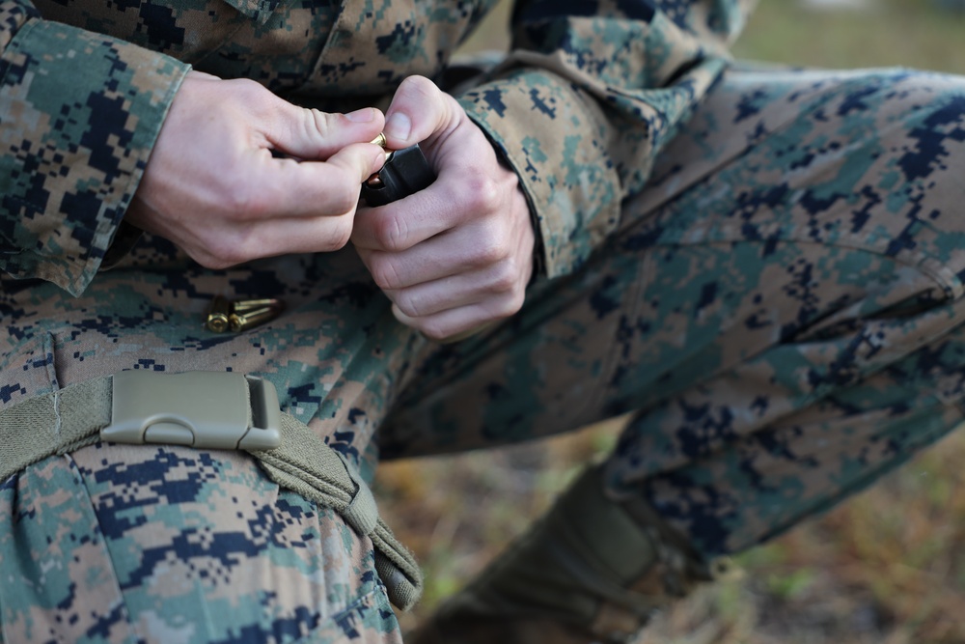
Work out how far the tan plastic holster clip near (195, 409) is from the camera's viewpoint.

The tan plastic holster clip near (195, 409) sits about 25.1 in away.

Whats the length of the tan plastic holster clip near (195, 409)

Around 3.1 in, longest side.

